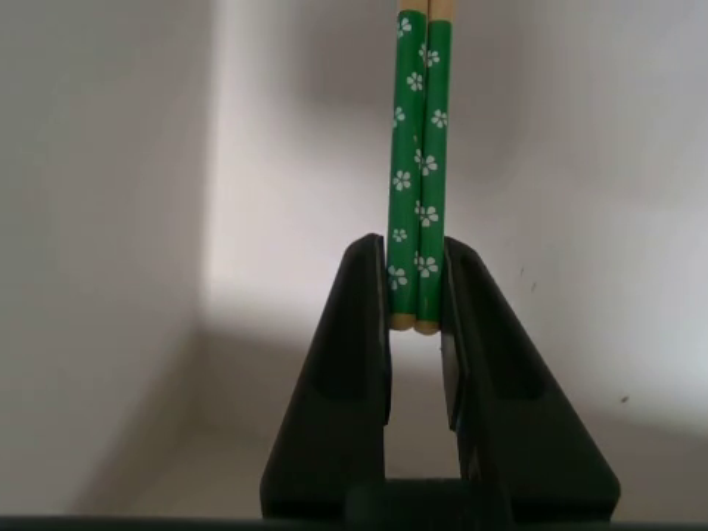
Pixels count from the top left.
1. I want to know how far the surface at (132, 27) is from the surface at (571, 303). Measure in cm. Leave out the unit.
20.3
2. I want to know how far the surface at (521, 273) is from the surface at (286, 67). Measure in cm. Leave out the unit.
13.4
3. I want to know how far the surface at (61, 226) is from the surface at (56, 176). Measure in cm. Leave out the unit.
1.6
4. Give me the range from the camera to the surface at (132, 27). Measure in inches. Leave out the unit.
6.8
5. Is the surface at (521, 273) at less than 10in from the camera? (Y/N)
Y
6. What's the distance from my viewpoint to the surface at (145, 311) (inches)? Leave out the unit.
8.2
